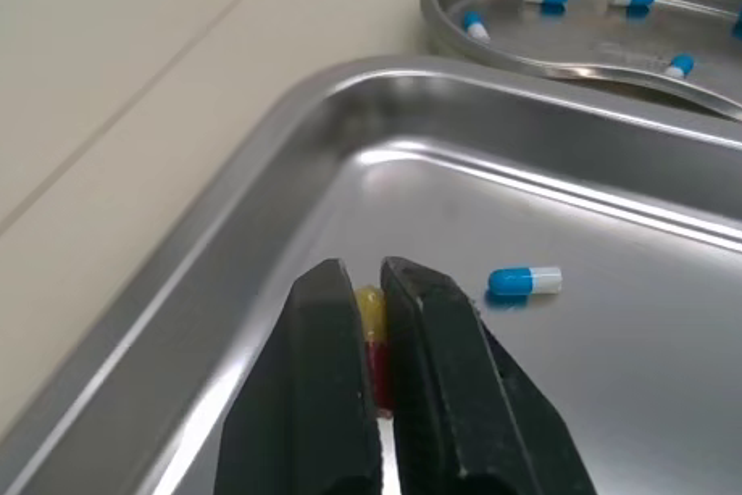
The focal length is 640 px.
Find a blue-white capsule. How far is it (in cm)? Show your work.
Position in the image: (523, 281)
Edge pixels: (489, 282), (562, 282)
Size in pixels = 562 − 489 = 73 px
Actual size ≈ 2.0 cm
Distance from the camera = focal length × actual size ÷ size in pixels = 640 × 2.0 ÷ 73 = 17.5 cm
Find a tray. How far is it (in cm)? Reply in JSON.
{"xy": [676, 353], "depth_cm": 16.1}
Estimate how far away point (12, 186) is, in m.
0.21
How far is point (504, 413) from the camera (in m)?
0.06
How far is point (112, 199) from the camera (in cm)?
20.7
